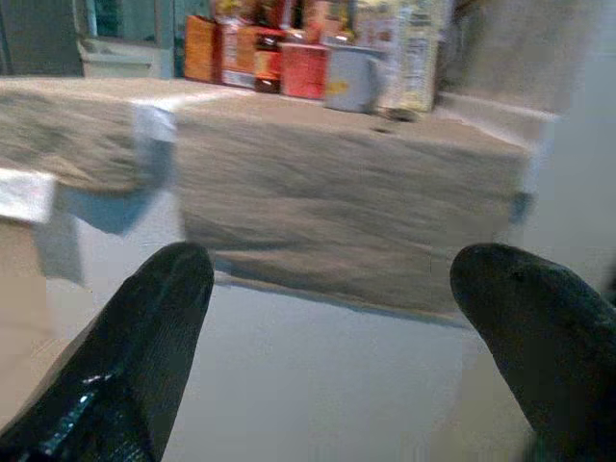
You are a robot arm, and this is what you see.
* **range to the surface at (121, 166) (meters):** 0.40
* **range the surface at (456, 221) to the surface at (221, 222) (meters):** 0.23
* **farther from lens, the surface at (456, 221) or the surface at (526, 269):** surface at (456, 221)
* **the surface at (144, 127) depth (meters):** 0.38
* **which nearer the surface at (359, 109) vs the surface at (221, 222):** surface at (221, 222)
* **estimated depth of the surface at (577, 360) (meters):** 0.06
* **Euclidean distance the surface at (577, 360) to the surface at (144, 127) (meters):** 0.40
